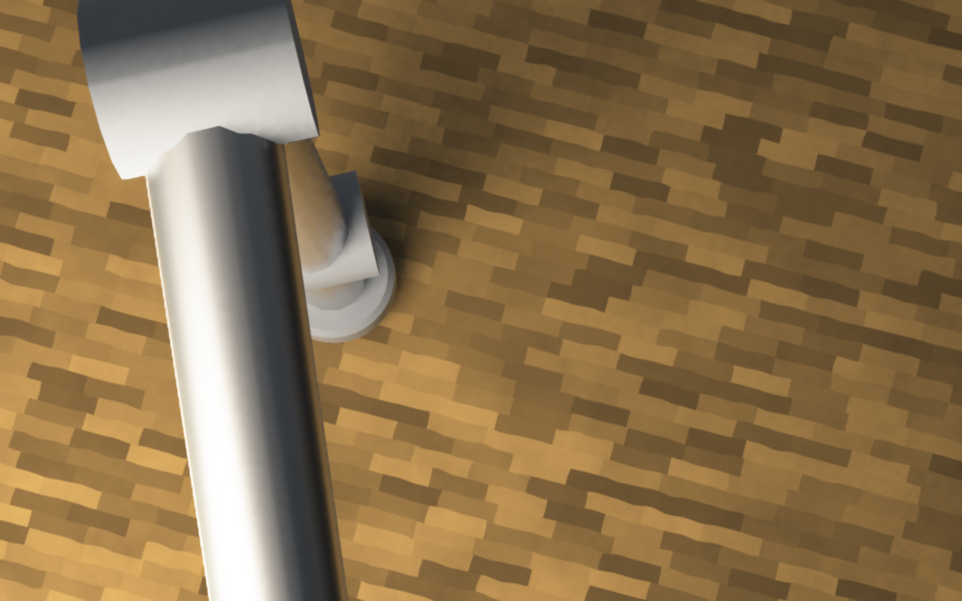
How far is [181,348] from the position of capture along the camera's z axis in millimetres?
611

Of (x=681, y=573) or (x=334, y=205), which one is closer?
(x=334, y=205)

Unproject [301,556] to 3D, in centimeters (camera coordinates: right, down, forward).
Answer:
(-5.9, 8.4, 61.5)

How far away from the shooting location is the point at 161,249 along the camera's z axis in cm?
60.9

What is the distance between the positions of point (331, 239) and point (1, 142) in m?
0.373

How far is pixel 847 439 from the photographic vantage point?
3.905 feet

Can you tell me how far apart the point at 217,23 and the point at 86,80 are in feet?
2.186

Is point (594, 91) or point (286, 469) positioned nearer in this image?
point (286, 469)

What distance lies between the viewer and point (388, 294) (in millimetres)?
1171

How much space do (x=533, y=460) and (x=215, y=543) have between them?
1.919 ft

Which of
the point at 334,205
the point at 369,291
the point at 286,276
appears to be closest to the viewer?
the point at 286,276

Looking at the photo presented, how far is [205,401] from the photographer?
60.8 cm

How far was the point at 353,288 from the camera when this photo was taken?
112.8 centimetres

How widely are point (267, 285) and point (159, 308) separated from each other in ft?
2.018

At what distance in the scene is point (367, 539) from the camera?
1.182m

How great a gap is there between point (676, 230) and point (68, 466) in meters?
0.419

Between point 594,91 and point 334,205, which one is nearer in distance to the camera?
point 334,205

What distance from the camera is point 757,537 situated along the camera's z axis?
3.877 feet

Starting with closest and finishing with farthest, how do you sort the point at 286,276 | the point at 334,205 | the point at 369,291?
the point at 286,276 → the point at 334,205 → the point at 369,291

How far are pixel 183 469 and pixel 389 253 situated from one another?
0.626 ft

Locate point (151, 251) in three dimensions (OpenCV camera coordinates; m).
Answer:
(-0.213, -0.032, 1.209)

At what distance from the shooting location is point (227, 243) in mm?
598

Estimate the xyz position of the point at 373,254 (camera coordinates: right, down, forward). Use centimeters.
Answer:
(-5.8, -2.5, 101.1)
